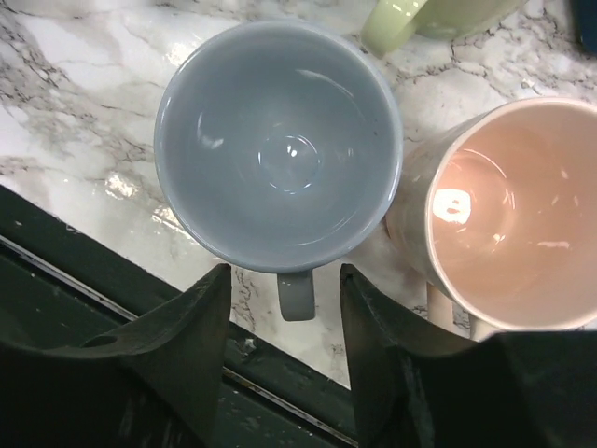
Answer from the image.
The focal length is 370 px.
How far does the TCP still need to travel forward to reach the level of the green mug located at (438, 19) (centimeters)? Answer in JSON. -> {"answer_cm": 11.3}
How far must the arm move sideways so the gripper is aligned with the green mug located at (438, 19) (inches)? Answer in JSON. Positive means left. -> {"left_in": -3.0}
